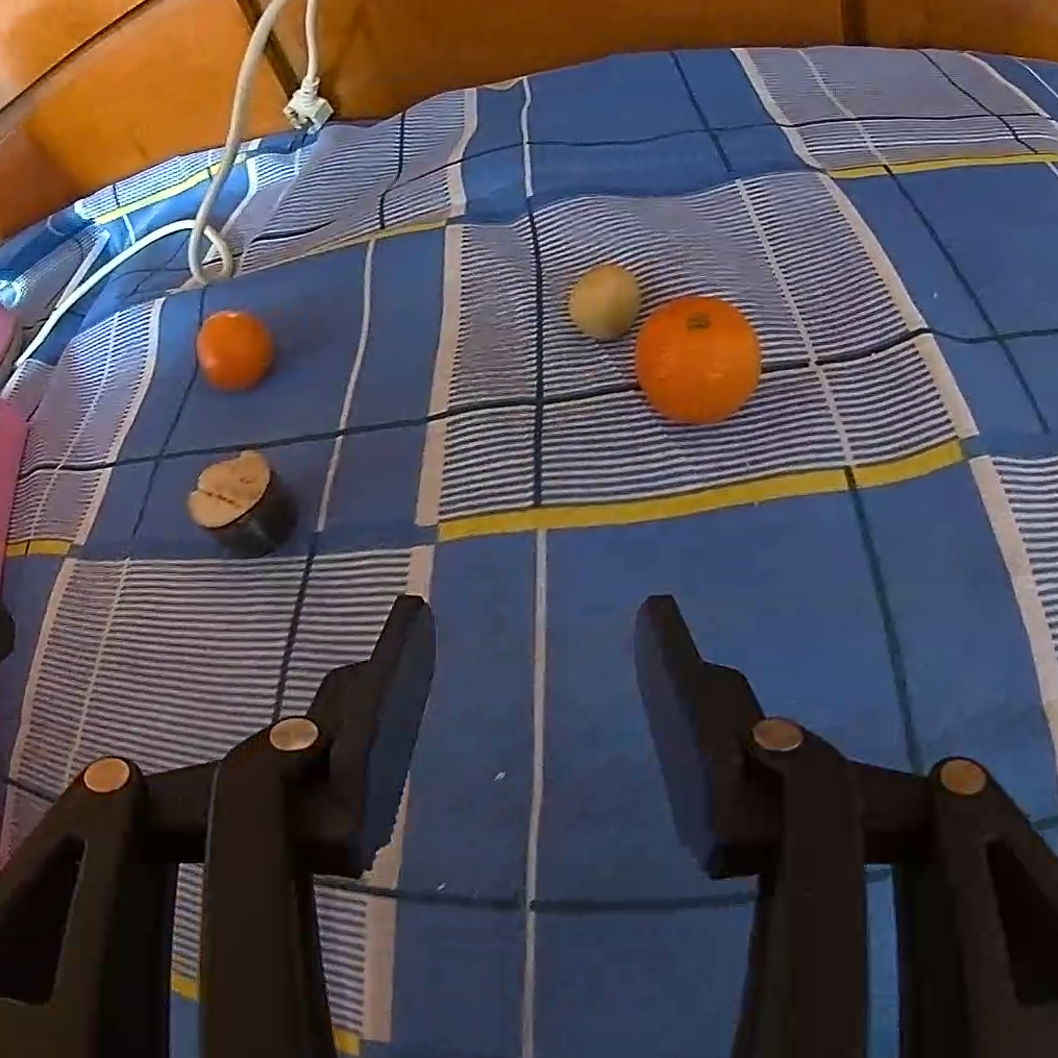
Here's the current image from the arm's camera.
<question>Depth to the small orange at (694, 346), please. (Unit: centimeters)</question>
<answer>around 17.8 centimetres</answer>
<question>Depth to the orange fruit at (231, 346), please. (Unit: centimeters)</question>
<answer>around 24.9 centimetres</answer>
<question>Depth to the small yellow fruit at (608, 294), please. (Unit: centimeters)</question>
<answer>around 21.8 centimetres</answer>
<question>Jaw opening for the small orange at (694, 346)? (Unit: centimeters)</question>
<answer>around 3.8 centimetres</answer>
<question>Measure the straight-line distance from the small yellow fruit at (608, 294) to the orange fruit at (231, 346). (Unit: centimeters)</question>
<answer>around 15.8 centimetres</answer>
